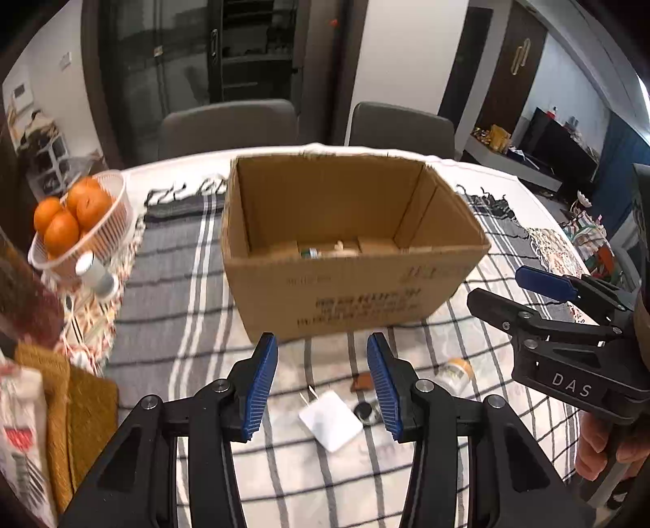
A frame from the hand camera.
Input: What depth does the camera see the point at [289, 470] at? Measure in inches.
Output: Maybe 7.7 in.
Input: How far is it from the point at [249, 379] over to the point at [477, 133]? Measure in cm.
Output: Close to 304.6 cm.
